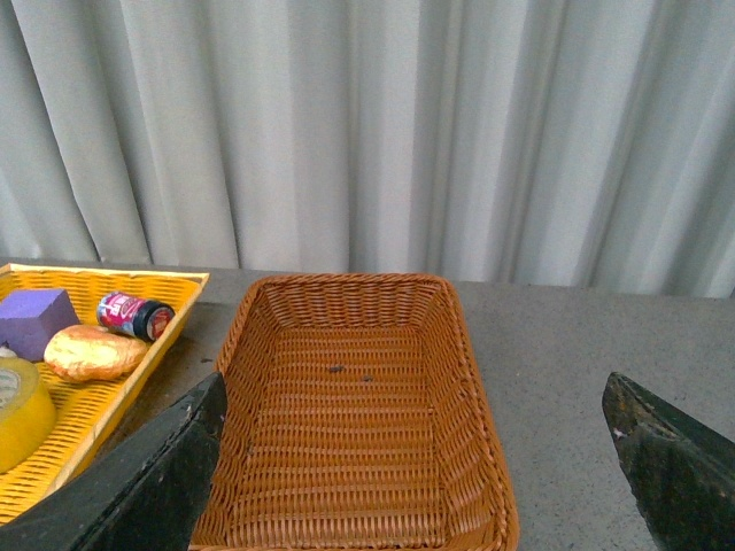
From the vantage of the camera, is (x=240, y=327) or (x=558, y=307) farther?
(x=558, y=307)

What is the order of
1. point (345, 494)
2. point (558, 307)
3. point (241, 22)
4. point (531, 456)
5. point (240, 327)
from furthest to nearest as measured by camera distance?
point (558, 307), point (241, 22), point (240, 327), point (531, 456), point (345, 494)

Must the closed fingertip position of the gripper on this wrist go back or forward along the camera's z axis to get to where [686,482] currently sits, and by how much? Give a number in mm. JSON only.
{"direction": "back", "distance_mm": 27}

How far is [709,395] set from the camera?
0.489 metres

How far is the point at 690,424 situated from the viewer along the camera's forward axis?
7.8cm

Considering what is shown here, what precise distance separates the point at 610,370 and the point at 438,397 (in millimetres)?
224

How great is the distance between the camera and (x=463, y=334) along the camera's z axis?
1.534ft

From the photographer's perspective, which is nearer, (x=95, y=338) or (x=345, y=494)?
(x=345, y=494)

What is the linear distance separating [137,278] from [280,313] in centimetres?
19.3

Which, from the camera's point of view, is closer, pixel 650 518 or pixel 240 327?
pixel 650 518

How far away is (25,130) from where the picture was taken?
613 mm

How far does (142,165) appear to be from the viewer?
2.135ft

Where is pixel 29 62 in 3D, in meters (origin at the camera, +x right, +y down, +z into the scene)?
(-0.429, -0.277, 0.574)

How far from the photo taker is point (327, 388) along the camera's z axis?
18.58 inches

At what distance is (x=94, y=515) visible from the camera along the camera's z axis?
64mm

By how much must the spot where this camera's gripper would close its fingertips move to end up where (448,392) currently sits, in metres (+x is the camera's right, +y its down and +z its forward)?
(0.069, 0.083, 0.334)

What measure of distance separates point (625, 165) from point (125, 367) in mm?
674

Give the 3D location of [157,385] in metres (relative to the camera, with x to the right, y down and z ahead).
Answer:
(-0.228, 0.113, 0.493)

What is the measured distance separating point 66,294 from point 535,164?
62.9 cm

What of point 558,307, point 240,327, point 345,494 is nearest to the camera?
point 345,494

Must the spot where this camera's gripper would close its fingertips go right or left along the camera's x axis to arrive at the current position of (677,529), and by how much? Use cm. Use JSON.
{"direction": "right", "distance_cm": 4.4}

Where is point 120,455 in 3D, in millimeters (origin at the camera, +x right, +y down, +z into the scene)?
(-41, 29, 75)

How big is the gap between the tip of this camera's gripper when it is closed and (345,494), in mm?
310

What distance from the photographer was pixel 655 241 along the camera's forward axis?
0.635 m

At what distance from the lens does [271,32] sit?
1.754 ft

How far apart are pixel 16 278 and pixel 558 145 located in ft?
2.431

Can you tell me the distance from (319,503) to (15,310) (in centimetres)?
39.7
